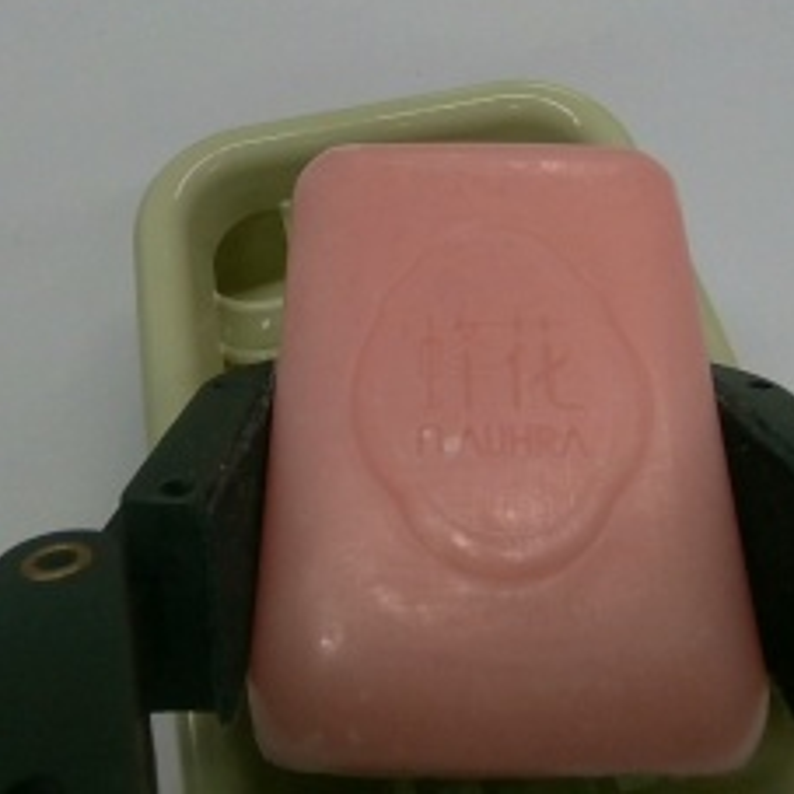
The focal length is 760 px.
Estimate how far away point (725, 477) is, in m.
0.082
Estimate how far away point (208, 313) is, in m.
0.121
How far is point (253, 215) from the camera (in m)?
0.133
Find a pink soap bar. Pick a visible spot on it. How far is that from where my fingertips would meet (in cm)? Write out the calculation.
Where the fingertips would meet: at (471, 418), depth ~ 11.2 cm
Pink soap bar: at (508, 634), depth ~ 7.3 cm
Ahead = object depth - fingertip depth = 7.3 - 11.2 = -3.9 cm
Right of the fingertips ~ 0.0 cm
Down from the fingertips ~ 1.8 cm
Distance = sqrt(ahead**2 + right**2 + down**2) = sqrt((-3.9)**2 + 0.0**2 + 1.8**2) = 4.3 cm
